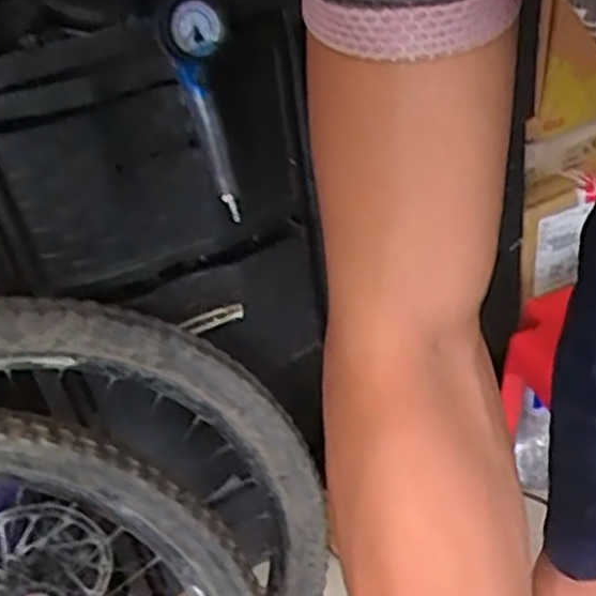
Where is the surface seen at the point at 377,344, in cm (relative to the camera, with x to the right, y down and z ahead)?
(3.2, 1.9, 33.7)

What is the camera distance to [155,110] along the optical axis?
0.849 m

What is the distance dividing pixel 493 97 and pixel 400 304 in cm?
8.6

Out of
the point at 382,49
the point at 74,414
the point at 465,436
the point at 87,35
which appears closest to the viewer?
the point at 382,49

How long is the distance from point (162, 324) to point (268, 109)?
260 millimetres

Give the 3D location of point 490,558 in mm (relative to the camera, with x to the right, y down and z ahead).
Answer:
(75, 102, 318)

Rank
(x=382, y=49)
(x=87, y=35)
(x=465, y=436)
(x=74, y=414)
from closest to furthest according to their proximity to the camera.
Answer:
(x=382, y=49) < (x=465, y=436) < (x=87, y=35) < (x=74, y=414)

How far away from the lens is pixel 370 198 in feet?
1.060

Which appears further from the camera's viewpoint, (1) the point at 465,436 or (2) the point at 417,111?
(1) the point at 465,436

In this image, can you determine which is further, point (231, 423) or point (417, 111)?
point (231, 423)

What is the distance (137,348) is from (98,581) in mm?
342

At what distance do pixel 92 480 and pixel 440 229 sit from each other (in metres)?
0.581

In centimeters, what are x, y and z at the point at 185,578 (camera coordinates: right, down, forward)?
(-11.5, 28.6, 84.4)

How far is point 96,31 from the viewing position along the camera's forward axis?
2.617 feet

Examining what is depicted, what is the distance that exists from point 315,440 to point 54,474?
36.2cm

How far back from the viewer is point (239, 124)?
3.000 feet

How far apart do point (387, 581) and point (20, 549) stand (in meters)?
0.765

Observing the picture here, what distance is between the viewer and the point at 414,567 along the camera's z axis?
1.024 ft

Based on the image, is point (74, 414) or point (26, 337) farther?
point (74, 414)

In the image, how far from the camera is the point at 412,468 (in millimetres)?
326

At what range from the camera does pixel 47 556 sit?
0.970m

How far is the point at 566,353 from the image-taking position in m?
0.664

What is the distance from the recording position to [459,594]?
30.4 cm
